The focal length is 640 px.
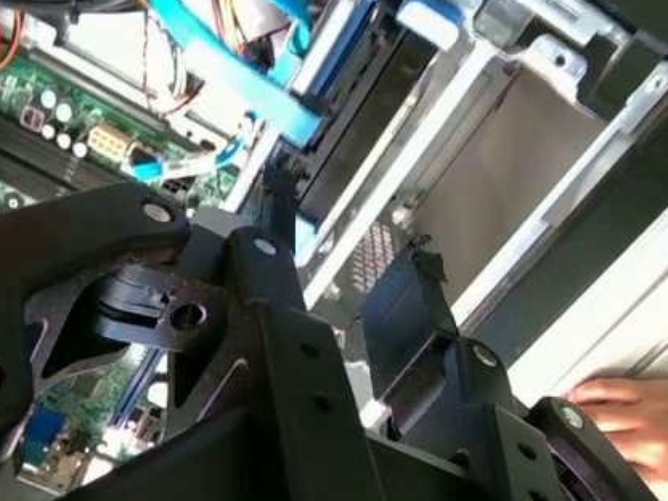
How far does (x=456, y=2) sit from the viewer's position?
17.1cm

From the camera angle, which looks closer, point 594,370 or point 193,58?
point 193,58

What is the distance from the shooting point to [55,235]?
0.088 m

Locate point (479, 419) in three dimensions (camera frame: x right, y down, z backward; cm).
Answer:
(2.2, 2.6, -9.9)

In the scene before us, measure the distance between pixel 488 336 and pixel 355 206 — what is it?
5.9 centimetres

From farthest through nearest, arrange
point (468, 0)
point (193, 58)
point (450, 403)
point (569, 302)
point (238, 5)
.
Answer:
point (238, 5), point (569, 302), point (468, 0), point (193, 58), point (450, 403)

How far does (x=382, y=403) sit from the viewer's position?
0.129 meters

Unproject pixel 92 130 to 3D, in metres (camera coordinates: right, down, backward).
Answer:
(-0.126, -0.062, -0.326)

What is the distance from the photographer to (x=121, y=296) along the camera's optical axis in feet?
0.341

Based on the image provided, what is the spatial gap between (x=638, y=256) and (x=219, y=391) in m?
0.348

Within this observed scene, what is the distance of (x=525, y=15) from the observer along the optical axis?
6.98 inches

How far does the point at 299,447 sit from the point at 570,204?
13.9 centimetres

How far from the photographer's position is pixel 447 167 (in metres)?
0.354

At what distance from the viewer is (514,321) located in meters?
0.199

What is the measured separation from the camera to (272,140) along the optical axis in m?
0.199

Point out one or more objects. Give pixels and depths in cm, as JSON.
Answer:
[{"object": "disk", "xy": [354, 118], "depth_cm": 19.1}]

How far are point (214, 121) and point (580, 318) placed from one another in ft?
0.835

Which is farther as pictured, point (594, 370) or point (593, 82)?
point (594, 370)
